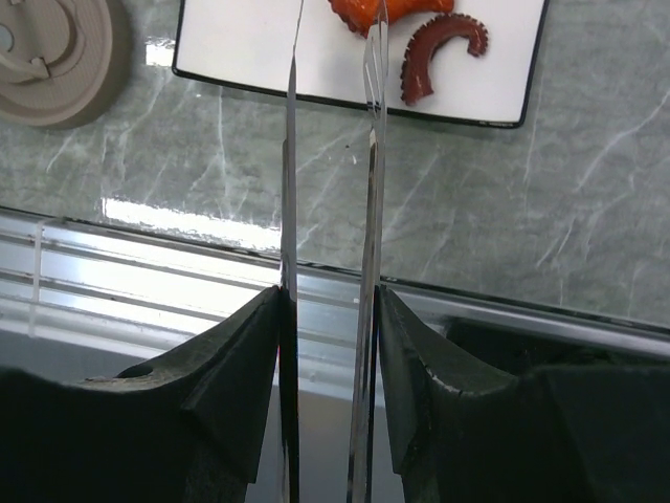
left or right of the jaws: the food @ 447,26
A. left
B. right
B.

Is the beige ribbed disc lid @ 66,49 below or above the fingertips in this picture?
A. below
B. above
B.

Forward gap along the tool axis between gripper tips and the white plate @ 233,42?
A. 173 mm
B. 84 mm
A.

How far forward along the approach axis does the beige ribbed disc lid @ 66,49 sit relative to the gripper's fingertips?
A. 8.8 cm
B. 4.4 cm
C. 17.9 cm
C.

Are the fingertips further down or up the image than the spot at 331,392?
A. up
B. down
A.

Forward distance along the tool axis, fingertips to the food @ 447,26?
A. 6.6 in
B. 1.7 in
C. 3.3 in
A.

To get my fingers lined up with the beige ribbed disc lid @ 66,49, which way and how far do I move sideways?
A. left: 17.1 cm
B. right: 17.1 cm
A.

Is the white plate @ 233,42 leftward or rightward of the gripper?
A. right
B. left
B.

